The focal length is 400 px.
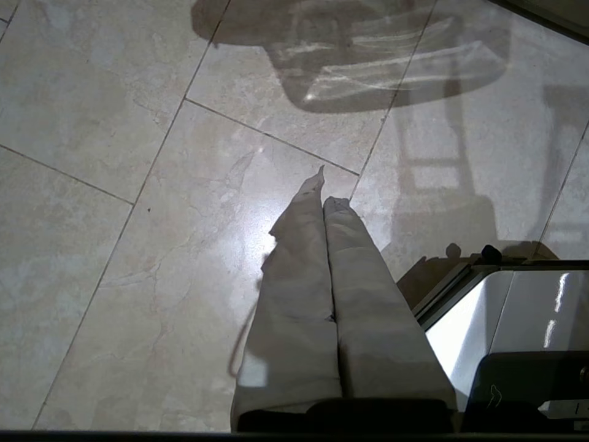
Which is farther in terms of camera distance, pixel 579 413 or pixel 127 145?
pixel 127 145

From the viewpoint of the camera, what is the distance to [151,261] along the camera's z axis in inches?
27.14

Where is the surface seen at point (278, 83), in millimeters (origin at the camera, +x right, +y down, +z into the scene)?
(-29, -245, 713)

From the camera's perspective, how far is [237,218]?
698 millimetres

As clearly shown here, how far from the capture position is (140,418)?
2.225 ft

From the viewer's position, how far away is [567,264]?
1.577ft

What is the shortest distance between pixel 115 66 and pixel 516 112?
2.359 feet

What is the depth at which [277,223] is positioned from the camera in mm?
702

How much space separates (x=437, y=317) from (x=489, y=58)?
522 mm

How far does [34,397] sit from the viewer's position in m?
0.675

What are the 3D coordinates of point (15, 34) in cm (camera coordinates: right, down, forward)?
(-49.6, -33.2, 70.0)

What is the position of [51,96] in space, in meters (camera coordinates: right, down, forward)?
(-0.431, -0.221, 0.697)

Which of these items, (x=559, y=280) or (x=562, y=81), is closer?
(x=559, y=280)

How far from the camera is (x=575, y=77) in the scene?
28.77 inches

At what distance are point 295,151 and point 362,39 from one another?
23.7 cm

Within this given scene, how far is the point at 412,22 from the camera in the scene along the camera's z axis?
2.385 feet

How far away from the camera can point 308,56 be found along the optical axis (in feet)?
2.354

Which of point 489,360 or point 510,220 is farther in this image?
point 510,220

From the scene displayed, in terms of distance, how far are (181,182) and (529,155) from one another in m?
0.618

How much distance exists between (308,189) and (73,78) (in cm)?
46.0

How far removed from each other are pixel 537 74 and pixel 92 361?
3.068 feet
